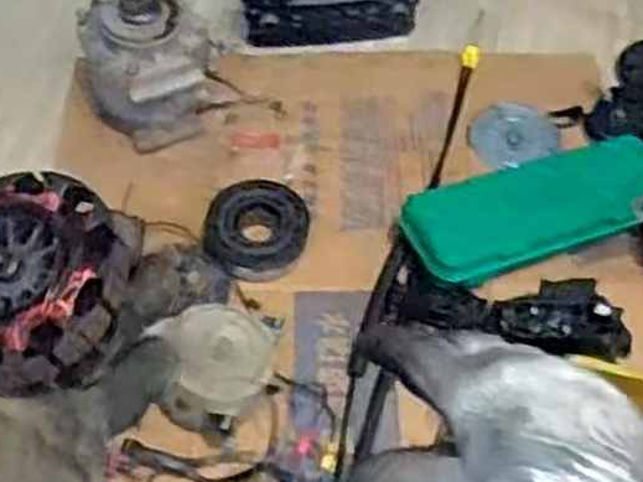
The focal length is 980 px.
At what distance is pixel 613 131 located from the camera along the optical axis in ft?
3.56

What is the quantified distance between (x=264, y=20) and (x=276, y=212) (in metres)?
0.28

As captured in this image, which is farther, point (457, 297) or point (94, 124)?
point (94, 124)

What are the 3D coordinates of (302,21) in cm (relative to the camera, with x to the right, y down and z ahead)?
(-2.3, -26.6, 117.7)

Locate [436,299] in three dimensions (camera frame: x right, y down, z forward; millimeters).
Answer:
(112, 57, 960)

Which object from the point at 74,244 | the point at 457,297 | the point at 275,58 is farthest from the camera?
the point at 275,58

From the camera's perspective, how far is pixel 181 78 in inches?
40.79

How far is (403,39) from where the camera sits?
121.7cm

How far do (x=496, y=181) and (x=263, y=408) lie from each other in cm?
33.4

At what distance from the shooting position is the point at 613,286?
3.193 ft

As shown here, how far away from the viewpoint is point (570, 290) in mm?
931

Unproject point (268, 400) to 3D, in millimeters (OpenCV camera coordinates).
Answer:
(-48, 145, 896)

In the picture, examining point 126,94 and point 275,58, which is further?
point 275,58

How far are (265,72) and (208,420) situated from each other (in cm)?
46.9

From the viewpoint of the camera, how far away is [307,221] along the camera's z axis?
100.6 centimetres

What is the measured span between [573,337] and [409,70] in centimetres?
42.1

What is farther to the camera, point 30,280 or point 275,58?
point 275,58

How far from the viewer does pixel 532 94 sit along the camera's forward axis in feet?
3.71

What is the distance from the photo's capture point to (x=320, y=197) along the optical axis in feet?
3.47

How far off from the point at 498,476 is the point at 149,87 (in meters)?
0.73

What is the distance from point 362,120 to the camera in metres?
1.12

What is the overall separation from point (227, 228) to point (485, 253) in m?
0.26

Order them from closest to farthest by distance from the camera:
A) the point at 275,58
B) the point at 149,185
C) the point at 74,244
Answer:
the point at 74,244 → the point at 149,185 → the point at 275,58
